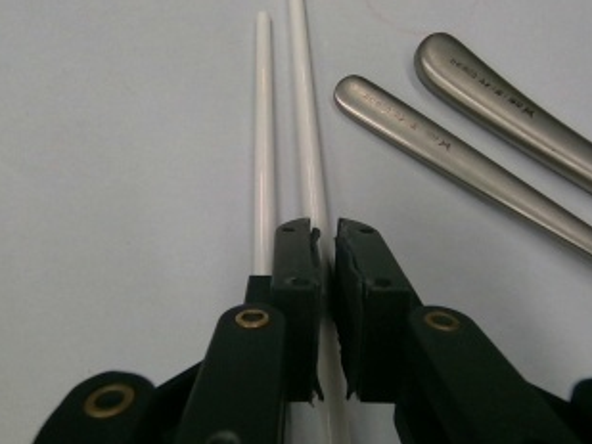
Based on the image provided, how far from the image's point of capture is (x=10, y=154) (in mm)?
120

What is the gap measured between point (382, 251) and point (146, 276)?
0.211ft

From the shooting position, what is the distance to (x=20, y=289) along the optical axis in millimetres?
107

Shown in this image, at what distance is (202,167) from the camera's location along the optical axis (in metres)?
0.120

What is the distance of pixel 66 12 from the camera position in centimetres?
13.6

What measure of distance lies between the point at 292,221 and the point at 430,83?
0.066m

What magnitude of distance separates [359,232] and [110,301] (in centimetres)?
6.8

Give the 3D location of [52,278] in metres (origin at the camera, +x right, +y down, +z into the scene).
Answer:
(-0.065, 0.015, 0.108)

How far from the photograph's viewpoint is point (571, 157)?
0.392ft

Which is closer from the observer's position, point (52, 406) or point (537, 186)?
point (52, 406)

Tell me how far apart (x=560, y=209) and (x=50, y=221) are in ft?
0.461

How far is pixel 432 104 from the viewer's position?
0.420 feet

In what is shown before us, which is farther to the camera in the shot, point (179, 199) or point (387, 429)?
point (179, 199)

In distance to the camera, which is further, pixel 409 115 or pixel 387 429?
pixel 409 115

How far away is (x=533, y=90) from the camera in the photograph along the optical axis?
13.0cm

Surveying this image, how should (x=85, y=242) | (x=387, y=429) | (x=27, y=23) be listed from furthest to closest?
(x=27, y=23)
(x=85, y=242)
(x=387, y=429)

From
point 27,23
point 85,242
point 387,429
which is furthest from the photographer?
point 27,23

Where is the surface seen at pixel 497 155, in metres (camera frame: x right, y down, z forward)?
(0.059, -0.019, 0.124)

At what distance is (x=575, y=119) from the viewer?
128 millimetres

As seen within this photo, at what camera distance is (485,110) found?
123 millimetres

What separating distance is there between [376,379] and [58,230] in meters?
0.093

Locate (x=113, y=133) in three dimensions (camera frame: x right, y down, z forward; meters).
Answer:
(-0.055, -0.027, 0.123)

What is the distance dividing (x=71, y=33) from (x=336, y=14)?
87mm
